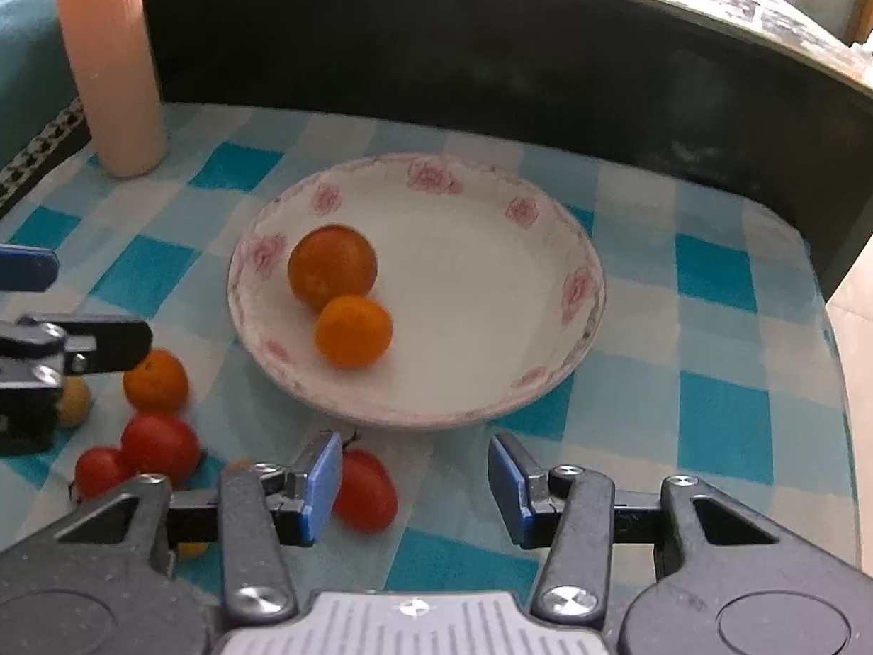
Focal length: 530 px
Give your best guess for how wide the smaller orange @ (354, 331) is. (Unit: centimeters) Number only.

3.4

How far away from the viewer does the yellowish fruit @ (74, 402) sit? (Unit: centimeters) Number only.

20.6

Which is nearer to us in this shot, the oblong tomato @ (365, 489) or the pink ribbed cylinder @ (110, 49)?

oblong tomato

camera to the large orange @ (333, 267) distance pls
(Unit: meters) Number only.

0.231

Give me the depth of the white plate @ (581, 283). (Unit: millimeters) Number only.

243

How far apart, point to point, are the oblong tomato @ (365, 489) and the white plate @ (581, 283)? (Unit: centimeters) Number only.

13.8

